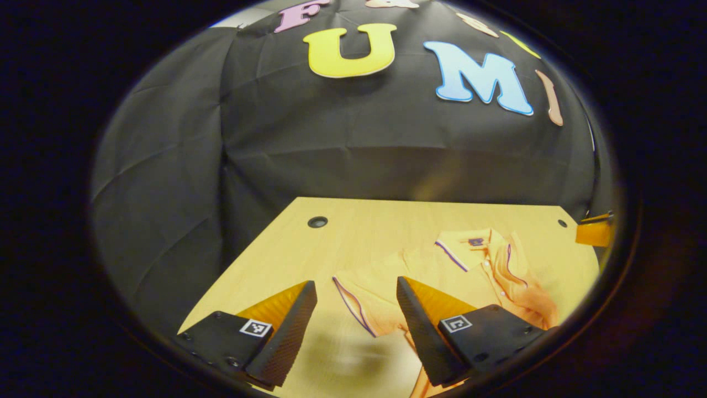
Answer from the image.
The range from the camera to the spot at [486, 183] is 48.0 centimetres.
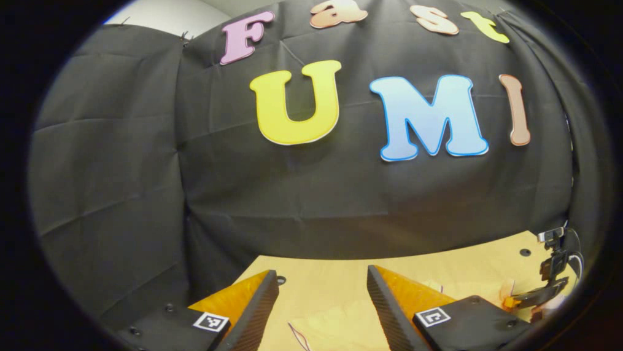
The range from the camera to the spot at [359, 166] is 65.5 centimetres.
